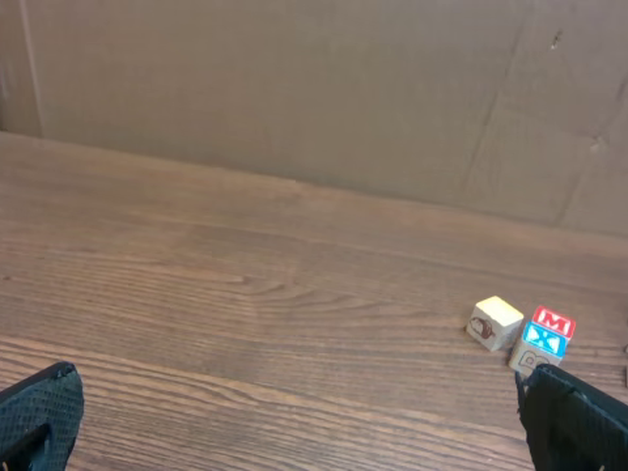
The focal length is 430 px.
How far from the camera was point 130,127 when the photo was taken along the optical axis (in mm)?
631

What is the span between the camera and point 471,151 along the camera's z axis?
0.583 m

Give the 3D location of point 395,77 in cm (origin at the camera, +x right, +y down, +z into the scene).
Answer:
(10.4, -20.2, 54.9)

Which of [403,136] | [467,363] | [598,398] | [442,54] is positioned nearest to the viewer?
[598,398]

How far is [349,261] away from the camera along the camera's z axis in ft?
1.482

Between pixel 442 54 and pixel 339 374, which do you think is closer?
pixel 339 374

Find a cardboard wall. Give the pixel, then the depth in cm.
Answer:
(268, 90), 57.6 cm

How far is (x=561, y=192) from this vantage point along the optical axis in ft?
1.967

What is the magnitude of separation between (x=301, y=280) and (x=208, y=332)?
0.110m

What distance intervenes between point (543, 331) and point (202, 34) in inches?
20.43

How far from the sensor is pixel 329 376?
313mm

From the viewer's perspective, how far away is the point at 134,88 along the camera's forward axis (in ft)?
1.968

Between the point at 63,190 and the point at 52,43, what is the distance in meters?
0.256

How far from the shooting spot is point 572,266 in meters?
0.516

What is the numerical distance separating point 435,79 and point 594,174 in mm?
256

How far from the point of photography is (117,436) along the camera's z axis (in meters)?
0.247

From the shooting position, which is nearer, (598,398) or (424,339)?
(598,398)

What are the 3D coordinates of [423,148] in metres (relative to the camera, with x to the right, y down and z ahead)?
(0.149, -0.119, 0.589)
